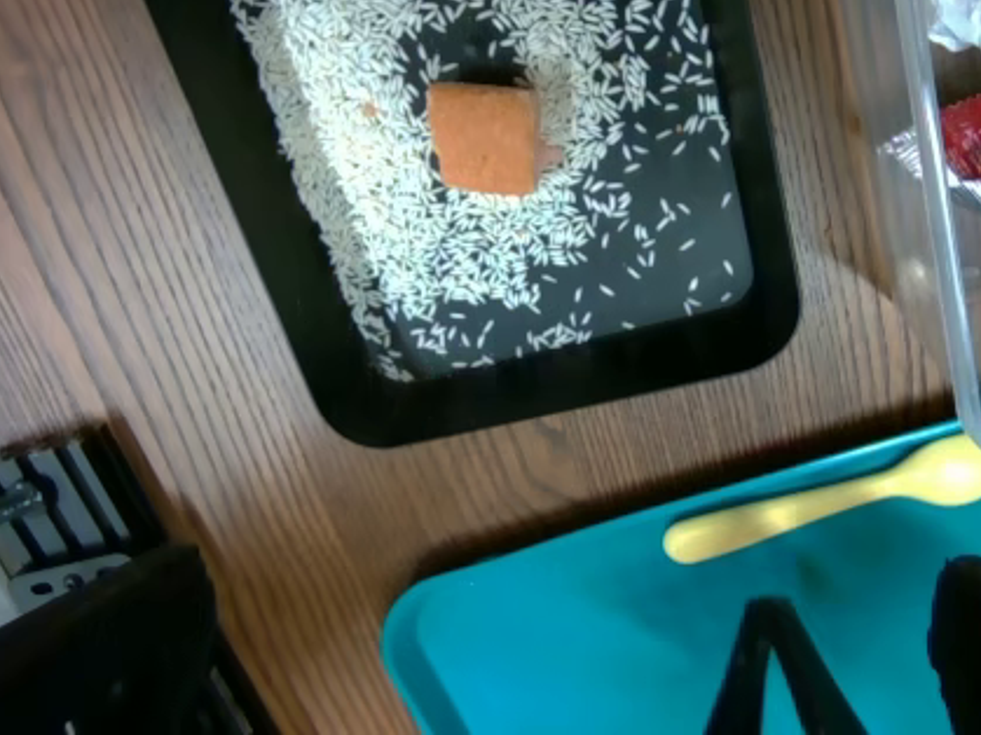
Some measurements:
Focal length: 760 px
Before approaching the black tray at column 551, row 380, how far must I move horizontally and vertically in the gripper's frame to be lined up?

Left 0.4 in; down 3.5 in.

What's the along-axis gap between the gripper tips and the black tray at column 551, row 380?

7.8 in.

